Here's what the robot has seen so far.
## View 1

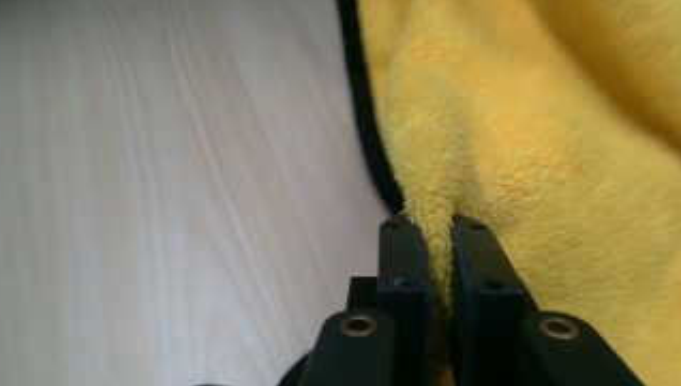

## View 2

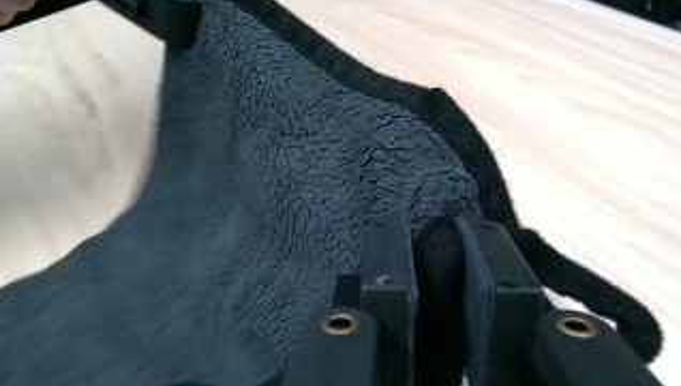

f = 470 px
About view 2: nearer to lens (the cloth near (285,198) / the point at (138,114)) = the cloth near (285,198)
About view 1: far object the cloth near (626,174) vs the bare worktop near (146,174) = the bare worktop
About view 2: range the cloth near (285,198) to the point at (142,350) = 9.4cm
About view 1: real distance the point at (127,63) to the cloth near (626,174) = 21.7cm
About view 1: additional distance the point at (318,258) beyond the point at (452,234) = 6.4cm
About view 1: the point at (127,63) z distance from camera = 22.7cm
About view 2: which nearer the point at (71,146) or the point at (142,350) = the point at (142,350)
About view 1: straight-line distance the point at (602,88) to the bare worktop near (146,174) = 18.0cm
